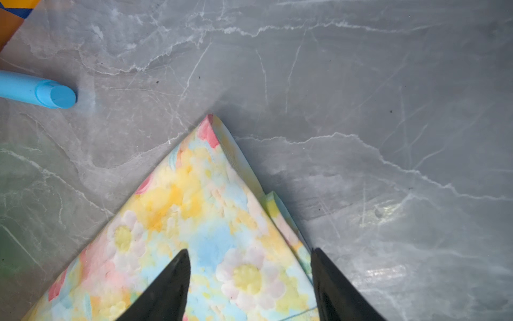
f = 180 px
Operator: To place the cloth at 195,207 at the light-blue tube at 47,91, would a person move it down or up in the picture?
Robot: up
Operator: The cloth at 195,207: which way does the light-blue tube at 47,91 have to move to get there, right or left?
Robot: right
